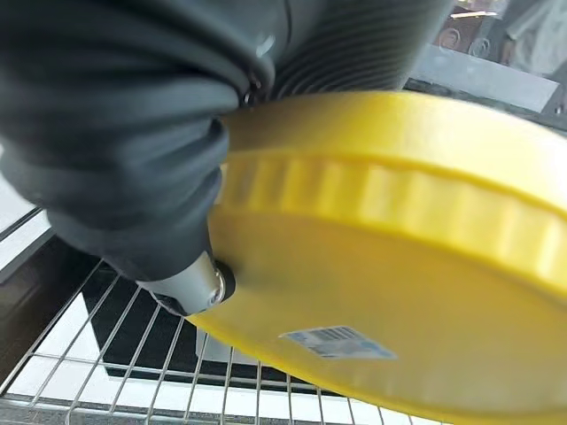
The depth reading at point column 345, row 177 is 2.7 inches.
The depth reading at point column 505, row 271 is 2.5 inches.
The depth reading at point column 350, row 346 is 6.3 inches.
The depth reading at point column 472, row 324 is 4.0 inches.
